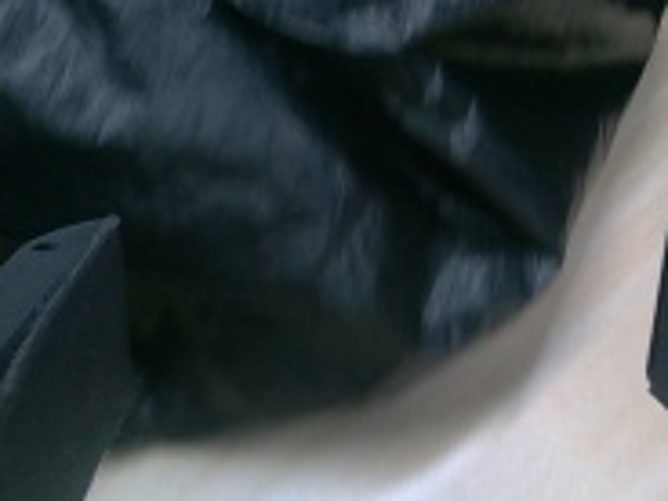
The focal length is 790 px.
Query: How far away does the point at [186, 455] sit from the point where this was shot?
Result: The point at [186, 455] is at a depth of 0.193 m.
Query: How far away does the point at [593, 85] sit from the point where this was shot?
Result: The point at [593, 85] is at a depth of 0.211 m.
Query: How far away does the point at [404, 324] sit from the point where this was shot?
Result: The point at [404, 324] is at a depth of 0.177 m.
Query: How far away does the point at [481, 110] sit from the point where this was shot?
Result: The point at [481, 110] is at a depth of 0.183 m.
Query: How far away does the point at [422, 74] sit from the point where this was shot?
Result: The point at [422, 74] is at a depth of 0.172 m.
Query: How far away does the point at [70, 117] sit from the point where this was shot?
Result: The point at [70, 117] is at a depth of 0.155 m.
